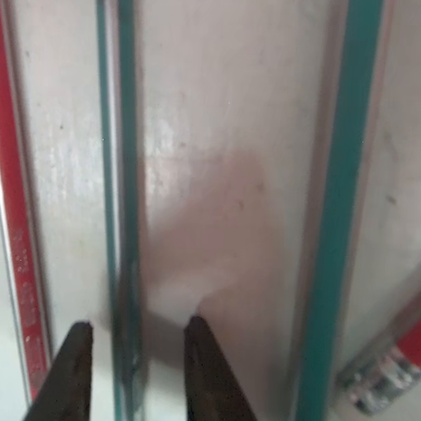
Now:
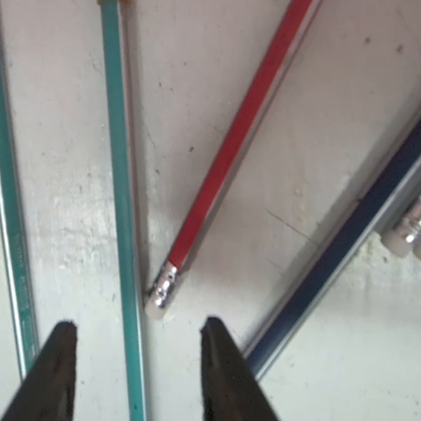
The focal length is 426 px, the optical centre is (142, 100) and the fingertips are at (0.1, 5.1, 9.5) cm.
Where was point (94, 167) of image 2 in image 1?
[272, 173]
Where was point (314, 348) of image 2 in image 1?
out of view
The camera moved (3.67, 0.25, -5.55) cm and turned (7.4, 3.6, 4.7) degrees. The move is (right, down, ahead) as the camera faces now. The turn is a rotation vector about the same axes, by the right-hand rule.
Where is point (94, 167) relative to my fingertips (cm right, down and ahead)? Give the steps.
In image 1: (272, 173)
Lens distortion: small
With the camera's turn undone = (272, 173) rotated by (-7.4, -3.6, -4.7) degrees = (254, 219)
Parallax in x = 254 - 94 = 160 px
Pixels from centre = 254 - 142 = 112 px
Depth = (focal length × move right - pixels from centre × move ahead) / parallax = (426 × 3.67 - 112 × (-5.55)) / 160 = (1563.42 - (-621.6)) / 160 = 2185.02 / 160 = 13.7 cm
Right of the camera ≈ -1.6 cm
Down from the camera ≈ 2.0 cm
Offset = (right, down, depth) - fingertips = (-1.6, 2.0, 13.7) - (0.1, 5.1, 9.5) = (-1.7, -3.1, 4.2) cm
Between the fingers? no
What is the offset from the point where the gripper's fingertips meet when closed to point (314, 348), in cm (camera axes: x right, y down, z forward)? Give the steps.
In image 1: out of view, so can't triangulate
Depth by eye ≈ 12.7 cm
Right of the camera ≈ 5.1 cm
Down from the camera ≈ 6.9 cm
Offset = (right, down, depth) - fingertips = (5.1, 6.9, 12.7) - (0.1, 5.1, 9.5) = (5.0, 1.8, 3.2) cm
Between the fingers? no
